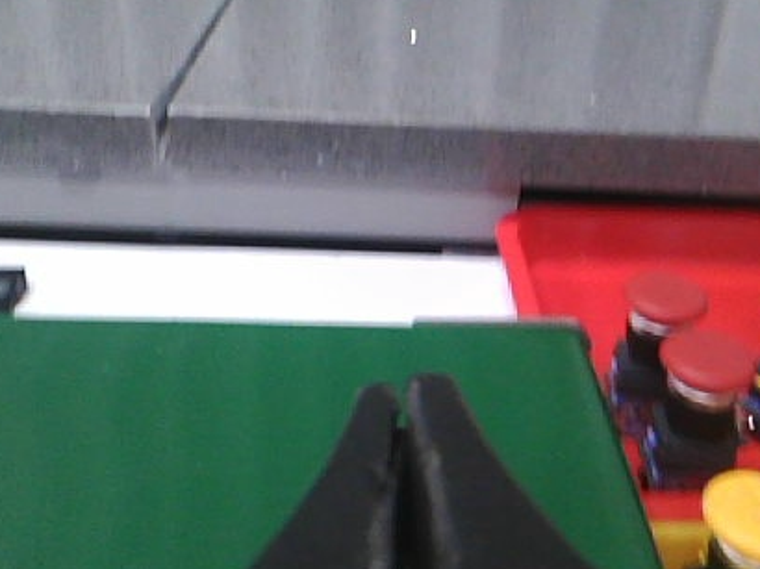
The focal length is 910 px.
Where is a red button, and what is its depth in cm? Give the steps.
Location: (668, 299)
Endpoints: (628, 286), (703, 311)
Apparent size = sqrt((703 - 628)**2 + (311 - 286)**2) = 79 px
Actual size ~ 3.4 cm
Depth = focal length * actual size / apparent size = 910 * 3.4 / 79 = 39.2 cm
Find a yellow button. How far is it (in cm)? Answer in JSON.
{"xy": [759, 516], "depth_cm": 29.5}
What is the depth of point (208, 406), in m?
0.339
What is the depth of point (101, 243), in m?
0.574
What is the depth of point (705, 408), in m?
0.362
